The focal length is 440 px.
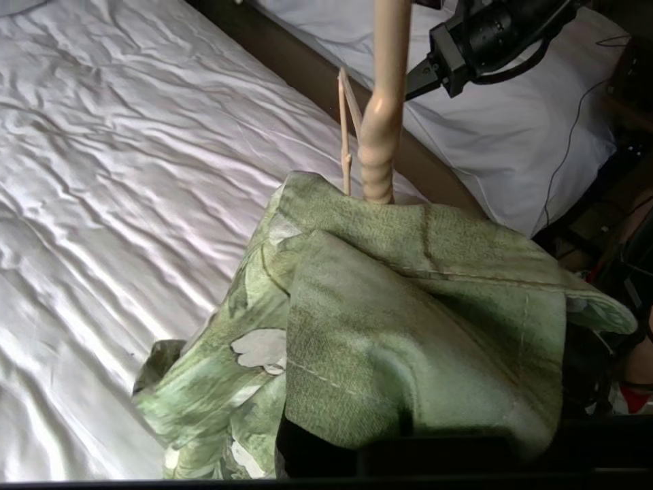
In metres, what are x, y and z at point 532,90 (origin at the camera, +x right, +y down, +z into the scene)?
(0.560, -0.422, 1.205)

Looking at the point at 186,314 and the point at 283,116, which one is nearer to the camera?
the point at 186,314

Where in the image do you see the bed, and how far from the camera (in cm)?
[65, 203], 61.5 cm

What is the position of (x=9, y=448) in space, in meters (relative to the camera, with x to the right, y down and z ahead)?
(-0.308, 0.198, 0.426)

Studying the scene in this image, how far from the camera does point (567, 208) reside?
132.5 centimetres

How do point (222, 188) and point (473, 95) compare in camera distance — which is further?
point (473, 95)

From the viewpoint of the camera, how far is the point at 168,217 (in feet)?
2.110

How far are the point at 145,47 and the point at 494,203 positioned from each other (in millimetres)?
1034

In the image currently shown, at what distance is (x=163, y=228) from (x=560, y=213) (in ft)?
3.824

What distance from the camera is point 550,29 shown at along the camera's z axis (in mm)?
501

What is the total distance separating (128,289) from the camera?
560mm

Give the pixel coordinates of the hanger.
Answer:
(381, 137)

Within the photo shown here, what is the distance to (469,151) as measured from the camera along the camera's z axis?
4.446 ft

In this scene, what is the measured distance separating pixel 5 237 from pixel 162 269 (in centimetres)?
19.3

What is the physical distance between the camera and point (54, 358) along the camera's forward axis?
49.0 cm

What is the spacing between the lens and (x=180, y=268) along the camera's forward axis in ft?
1.969

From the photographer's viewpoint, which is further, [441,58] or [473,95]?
[473,95]

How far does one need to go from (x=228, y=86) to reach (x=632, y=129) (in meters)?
1.084

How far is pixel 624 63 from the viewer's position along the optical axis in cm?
111.2

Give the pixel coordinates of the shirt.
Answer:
[413, 327]
